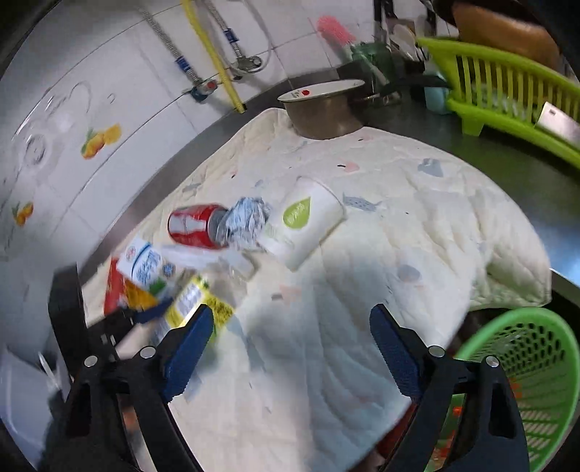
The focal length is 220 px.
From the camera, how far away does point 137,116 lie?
32.8 cm

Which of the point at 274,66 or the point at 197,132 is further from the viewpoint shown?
the point at 274,66

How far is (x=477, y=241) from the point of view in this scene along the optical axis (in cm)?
17.0

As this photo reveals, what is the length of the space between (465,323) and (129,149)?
2.066 feet

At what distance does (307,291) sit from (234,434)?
0.171m

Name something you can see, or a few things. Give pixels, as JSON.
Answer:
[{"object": "green basket", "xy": [522, 367]}]

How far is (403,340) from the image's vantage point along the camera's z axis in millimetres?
78

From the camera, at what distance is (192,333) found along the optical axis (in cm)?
8.9

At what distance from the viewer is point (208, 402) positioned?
0.187m

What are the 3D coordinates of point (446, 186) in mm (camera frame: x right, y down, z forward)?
(197, -76, 222)

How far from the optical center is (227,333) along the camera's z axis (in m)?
0.233

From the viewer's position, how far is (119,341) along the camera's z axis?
0.174m

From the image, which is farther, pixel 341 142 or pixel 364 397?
pixel 341 142

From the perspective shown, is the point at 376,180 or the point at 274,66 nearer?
the point at 376,180

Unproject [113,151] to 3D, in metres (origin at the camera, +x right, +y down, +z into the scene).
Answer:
(-0.365, -0.198, 0.324)

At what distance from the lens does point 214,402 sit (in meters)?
0.185

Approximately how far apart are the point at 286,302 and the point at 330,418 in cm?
12.5

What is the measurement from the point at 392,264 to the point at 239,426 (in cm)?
22.0
